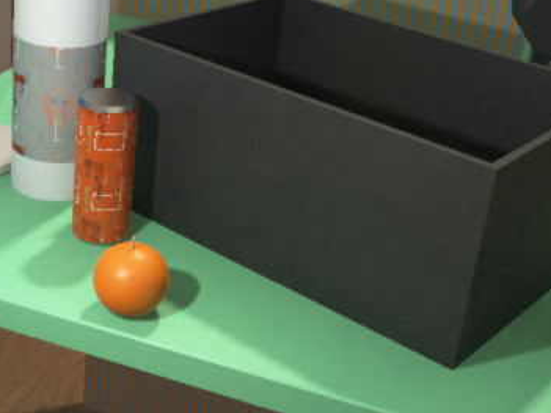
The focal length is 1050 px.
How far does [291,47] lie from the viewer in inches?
45.23

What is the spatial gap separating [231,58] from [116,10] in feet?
1.743

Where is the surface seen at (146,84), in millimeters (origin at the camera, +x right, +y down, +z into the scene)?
(-116, -110, 942)

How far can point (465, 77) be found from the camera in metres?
1.034

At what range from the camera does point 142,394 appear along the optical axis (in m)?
1.848

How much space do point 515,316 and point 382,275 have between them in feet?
0.456

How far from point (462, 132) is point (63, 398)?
43.93 inches

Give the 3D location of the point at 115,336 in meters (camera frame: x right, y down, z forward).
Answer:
(-0.125, 0.102, 0.821)

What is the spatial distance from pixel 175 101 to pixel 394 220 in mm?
232

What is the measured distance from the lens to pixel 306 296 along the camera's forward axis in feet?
2.951

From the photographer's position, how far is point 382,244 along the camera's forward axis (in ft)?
2.743

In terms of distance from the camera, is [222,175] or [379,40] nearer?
[222,175]

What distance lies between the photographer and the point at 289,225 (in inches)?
34.96

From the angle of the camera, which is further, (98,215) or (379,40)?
(379,40)

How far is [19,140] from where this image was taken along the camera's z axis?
987 mm

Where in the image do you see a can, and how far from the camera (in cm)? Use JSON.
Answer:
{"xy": [104, 165], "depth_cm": 89.6}

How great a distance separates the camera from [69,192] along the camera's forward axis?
1004 millimetres
